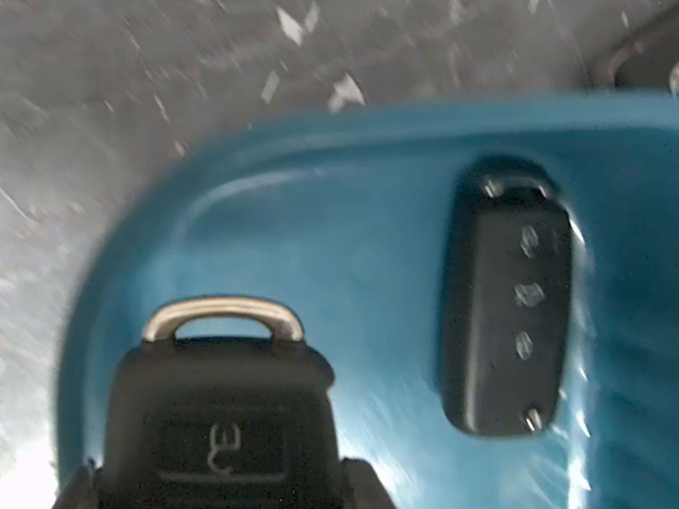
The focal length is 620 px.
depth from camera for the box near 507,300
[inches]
7.3 in
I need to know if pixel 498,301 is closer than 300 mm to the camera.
Yes
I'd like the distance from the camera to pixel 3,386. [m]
0.168 m
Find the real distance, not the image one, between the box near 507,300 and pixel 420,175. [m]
0.039 m
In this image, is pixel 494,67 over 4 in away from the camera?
Yes
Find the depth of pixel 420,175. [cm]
18.7 cm
